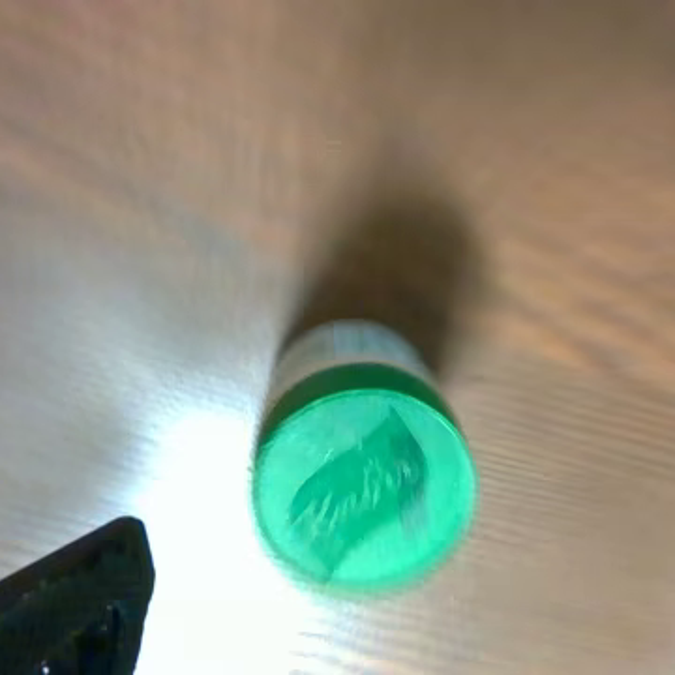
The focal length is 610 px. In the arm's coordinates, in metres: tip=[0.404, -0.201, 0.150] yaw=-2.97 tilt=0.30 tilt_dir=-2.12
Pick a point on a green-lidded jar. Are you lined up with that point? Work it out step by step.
Green-lidded jar: pixel (362, 467)
Where the gripper would land: (372, 406)
Error right in the image: about -0.003 m
Error up in the image: about -0.017 m
Image right, in the arm's axes = (cos(yaw), sin(yaw)) = (cos(-2.97), sin(-2.97)) = (-0.985, -0.171)
Image up, in the arm's axes = (-sin(yaw), cos(yaw)) = (0.171, -0.985)
Move = error right * image right + error up * image up = -0.003 * (-0.985, -0.171) + (-0.017) * (0.171, -0.985) = (0.000, 0.017) m
New position = tip + move = (0.404, -0.201) + (0.000, 0.017) = (0.404, -0.184) m
Distance to move = sqrt(0.000^2 + 0.017^2) = 0.017 m
Lined up (within 0.02 m)? 0.017 < 0.02, so yes
